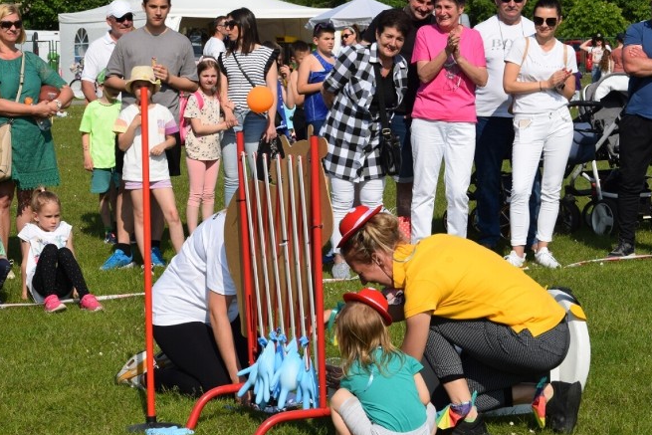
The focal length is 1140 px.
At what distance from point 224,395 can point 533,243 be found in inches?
182

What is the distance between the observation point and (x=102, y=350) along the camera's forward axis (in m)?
6.88

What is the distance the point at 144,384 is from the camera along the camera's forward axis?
6.09 m

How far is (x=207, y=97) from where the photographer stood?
32.0ft

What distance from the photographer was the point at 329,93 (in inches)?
344

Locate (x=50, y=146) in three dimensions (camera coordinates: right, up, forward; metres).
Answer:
(-2.24, 0.57, 9.27)

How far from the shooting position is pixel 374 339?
4833mm

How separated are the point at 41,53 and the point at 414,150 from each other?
37.9m

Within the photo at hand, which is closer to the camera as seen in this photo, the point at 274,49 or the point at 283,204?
the point at 283,204

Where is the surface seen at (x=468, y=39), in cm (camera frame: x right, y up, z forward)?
(106, 133, 855)

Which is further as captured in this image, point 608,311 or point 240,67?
point 240,67

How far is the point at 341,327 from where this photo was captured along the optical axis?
16.0ft

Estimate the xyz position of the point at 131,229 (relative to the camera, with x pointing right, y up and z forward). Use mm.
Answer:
(-1683, -104, 9895)

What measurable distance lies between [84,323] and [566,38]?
45479 mm

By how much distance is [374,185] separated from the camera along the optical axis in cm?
883

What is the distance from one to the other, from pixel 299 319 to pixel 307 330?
7 cm

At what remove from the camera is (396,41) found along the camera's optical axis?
8.50 m

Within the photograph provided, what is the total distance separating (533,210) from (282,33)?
30.3 metres

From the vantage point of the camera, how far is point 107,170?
10.5 m

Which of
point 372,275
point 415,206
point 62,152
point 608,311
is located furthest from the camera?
point 62,152

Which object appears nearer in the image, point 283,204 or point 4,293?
point 283,204

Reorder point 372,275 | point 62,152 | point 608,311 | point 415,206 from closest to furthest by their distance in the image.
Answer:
point 372,275, point 608,311, point 415,206, point 62,152

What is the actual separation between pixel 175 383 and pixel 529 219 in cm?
416
